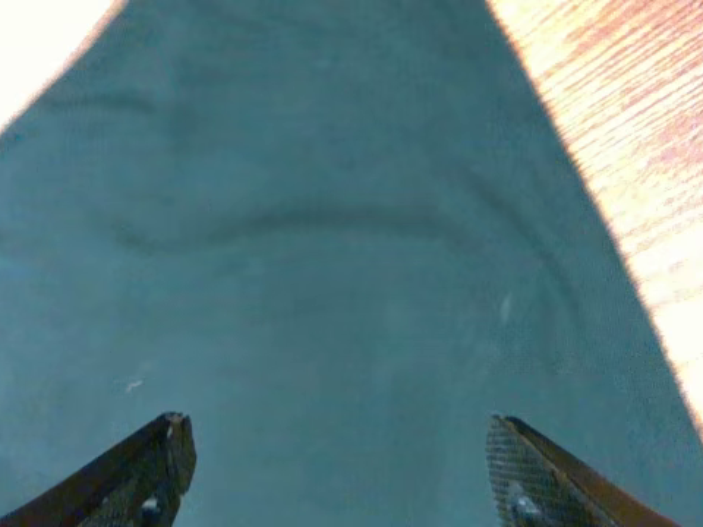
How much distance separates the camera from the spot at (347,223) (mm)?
236 mm

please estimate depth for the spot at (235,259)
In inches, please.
10.5 in

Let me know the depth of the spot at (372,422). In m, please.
0.247 m

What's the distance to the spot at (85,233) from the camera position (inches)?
12.4 in

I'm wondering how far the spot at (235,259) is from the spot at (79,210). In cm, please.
13.1 cm

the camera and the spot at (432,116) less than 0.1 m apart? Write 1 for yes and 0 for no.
0

